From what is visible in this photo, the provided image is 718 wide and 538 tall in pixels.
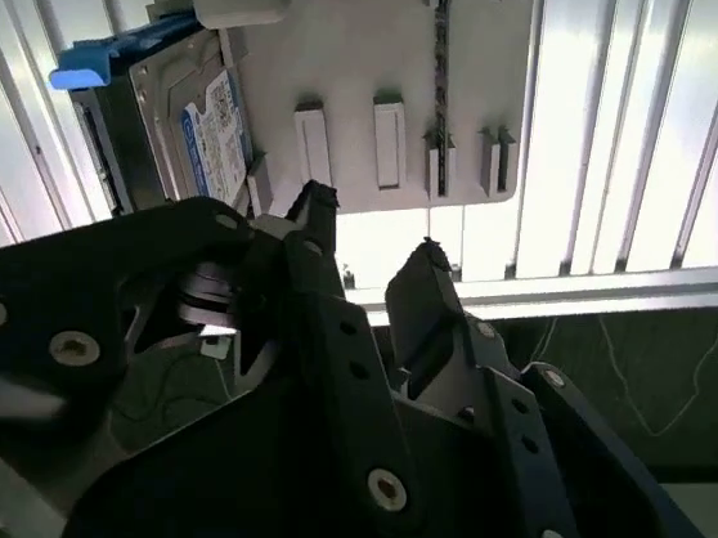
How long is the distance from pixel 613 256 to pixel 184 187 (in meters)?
0.308

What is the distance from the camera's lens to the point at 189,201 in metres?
0.104

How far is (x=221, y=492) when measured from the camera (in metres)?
0.062

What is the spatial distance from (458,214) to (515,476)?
292mm

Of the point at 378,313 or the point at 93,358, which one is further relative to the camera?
the point at 378,313

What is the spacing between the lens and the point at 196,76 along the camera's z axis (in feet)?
0.706

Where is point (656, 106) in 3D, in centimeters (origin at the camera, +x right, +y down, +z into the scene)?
(18.2, -9.9, 31.7)

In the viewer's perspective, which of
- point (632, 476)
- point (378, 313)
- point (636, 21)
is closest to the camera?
point (632, 476)

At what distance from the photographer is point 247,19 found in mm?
159

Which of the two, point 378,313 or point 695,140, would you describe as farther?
point 378,313

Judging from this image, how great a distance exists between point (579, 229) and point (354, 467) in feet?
1.115

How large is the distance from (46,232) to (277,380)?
35.1cm

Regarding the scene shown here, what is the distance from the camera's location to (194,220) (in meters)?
0.099

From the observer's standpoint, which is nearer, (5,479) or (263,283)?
(5,479)

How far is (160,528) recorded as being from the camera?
55mm

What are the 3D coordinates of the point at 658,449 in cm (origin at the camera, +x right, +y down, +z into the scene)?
(100.2, 60.7, 173.8)

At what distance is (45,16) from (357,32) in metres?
0.180

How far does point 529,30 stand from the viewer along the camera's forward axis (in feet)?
0.942

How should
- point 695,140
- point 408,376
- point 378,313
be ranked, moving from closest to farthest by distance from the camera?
1. point 408,376
2. point 695,140
3. point 378,313

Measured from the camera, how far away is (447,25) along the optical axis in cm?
26.2

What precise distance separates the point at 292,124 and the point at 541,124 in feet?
0.506

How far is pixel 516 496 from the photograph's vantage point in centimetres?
7.3

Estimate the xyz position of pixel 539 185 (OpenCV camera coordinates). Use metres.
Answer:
(0.120, -0.055, 0.345)
